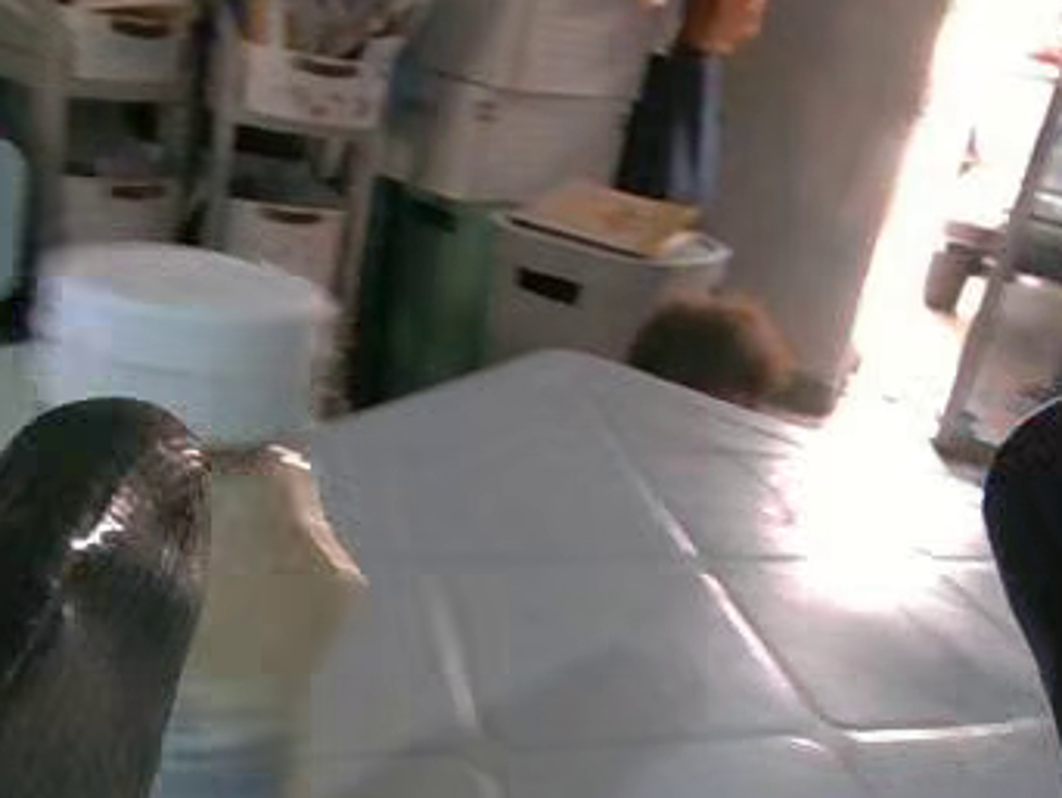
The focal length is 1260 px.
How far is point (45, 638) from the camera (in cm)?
6.9
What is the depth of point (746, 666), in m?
0.389
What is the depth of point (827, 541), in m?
0.503
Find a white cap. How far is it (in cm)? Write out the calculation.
Location: (203, 333)
Edge pixels: (42, 307), (314, 371)
Size in the image = √((314 - 42)² + (371 - 307)²) = 279 px
Physical size ≈ 3.6 cm
Depth = focal length × physical size / size in the image = 1260 × 3.6 / 279 = 16.3 cm
